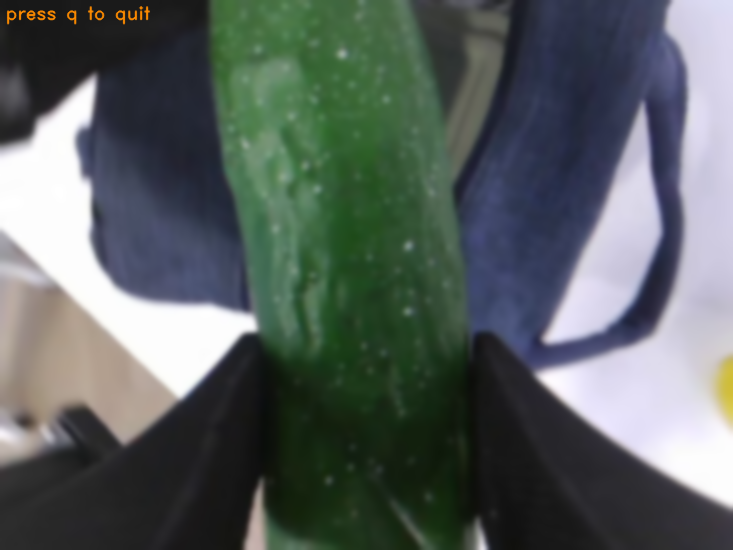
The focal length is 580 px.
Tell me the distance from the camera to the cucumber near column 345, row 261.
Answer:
The camera's distance to the cucumber near column 345, row 261 comes out to 9.7cm.
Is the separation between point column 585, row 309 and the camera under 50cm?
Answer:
Yes.
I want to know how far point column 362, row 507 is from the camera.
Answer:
Point column 362, row 507 sits 10.0cm from the camera.
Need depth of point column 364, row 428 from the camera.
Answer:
The distance between the lens and point column 364, row 428 is 9.9cm.
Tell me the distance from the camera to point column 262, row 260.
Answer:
Looking through the camera, point column 262, row 260 is about 10.3cm away.
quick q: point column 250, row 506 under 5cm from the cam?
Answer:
No.
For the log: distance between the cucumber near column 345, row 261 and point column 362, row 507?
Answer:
The estimated distance from point column 362, row 507 to the cucumber near column 345, row 261 is 4.2cm.
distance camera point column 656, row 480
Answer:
Relative to the camera, point column 656, row 480 sits at a depth of 7.1cm.
